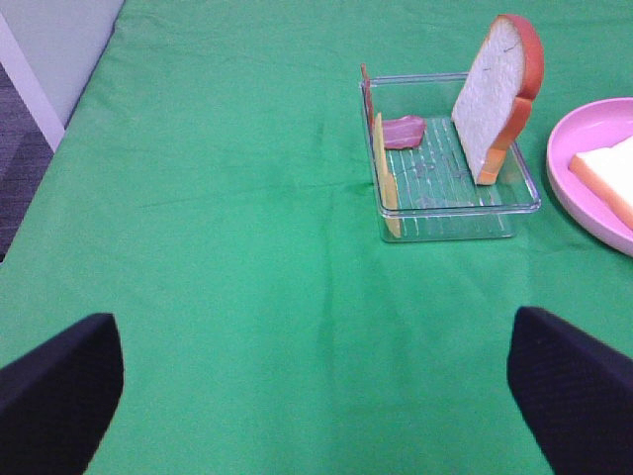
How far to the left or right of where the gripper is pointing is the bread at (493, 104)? Right 0.167m.
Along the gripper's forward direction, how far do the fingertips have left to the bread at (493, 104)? 0.349m.
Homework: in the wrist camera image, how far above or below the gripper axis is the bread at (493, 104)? Up 0.009m.
